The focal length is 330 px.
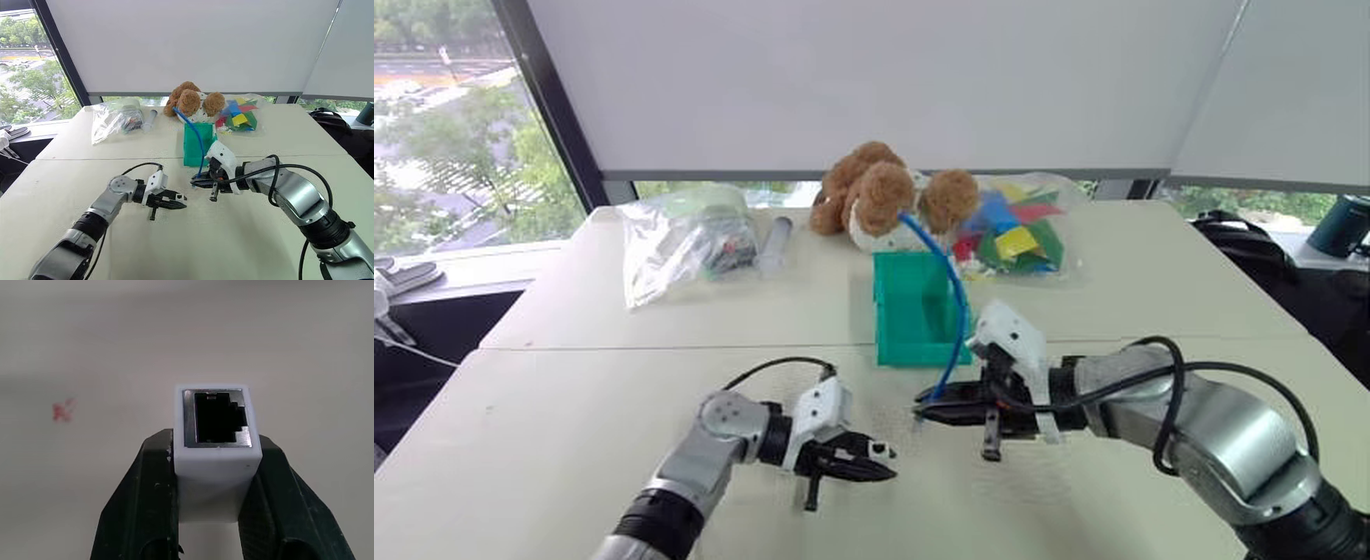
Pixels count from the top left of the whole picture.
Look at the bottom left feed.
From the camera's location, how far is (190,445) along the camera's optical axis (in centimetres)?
7.1

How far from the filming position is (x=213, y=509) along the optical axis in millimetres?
81

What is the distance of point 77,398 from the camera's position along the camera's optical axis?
133 mm

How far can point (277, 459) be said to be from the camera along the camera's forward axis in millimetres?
73

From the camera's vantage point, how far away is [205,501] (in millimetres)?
79

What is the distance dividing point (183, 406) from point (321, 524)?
0.123ft

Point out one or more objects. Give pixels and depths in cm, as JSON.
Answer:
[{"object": "white coupler", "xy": [218, 439], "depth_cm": 7.4}]

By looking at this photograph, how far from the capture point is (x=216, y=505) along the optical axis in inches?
3.17

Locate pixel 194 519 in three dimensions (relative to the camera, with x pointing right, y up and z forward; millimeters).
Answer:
(2, -25, 84)

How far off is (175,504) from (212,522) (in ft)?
0.079

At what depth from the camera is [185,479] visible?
74 mm

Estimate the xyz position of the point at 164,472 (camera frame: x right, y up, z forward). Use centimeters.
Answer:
(-0.5, -1.1, 7.0)

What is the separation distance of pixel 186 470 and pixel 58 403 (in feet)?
0.264

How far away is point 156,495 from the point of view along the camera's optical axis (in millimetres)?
64
